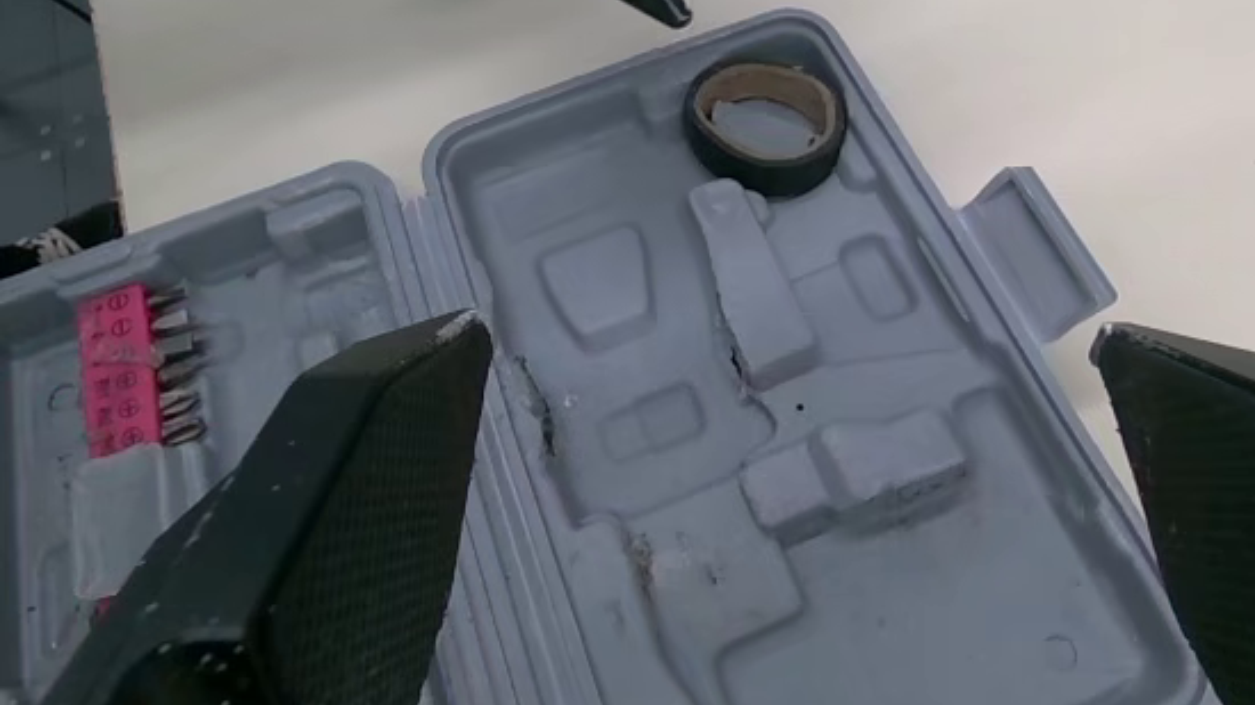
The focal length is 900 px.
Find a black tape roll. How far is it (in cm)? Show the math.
Location: (733, 83)
Endpoints: (689, 95), (837, 155)
Span in pixels = √((837 - 689)² + (155 - 95)²) = 160 px
Physical span ≈ 4.4 cm
Depth = focal length × physical span / span in pixels = 900 × 4.4 / 160 = 24.8 cm
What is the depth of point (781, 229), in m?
0.23
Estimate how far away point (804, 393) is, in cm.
21.3
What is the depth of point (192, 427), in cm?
21.3
